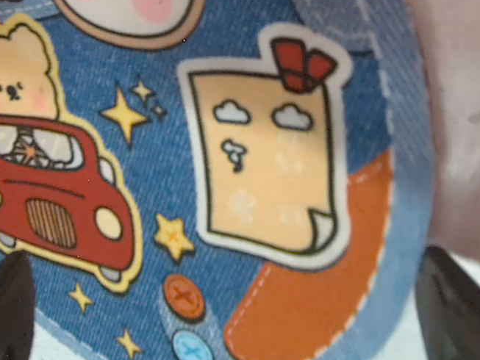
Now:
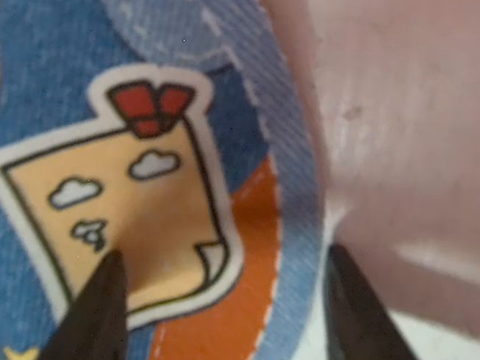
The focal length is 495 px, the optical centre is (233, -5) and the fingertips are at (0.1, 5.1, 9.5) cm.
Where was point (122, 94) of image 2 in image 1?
[281, 46]
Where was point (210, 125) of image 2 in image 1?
[343, 100]
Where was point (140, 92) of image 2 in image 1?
[295, 50]
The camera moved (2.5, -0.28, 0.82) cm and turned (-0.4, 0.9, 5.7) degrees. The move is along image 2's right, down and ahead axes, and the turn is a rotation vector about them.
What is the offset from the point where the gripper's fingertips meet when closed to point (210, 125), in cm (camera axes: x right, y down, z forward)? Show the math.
Match in image 1: (343, 100)
Lens distortion: small
Corrected for the turn = (343, 100) rotated by (0.4, -0.9, -5.7) degrees = (344, 85)
Disparity in x = 344 - 210 = 134 px
Pixels from centre = 344 - 233 = 111 px
Depth = (focal length · move right - pixels from centre · move ahead) / disparity = (495 · 2.5 - 111 · 0.82) / 134 = (1237.5 - 91.02) / 134 = 1146.48 / 134 = 8.6 cm
Right of the camera ≈ -0.4 cm
Down from the camera ≈ 2.1 cm
Offset = (right, down, depth) - fingertips = (-0.4, 2.1, 8.6) - (0.1, 5.1, 9.5) = (-0.5, -3.0, -0.9) cm
Between the fingers? no
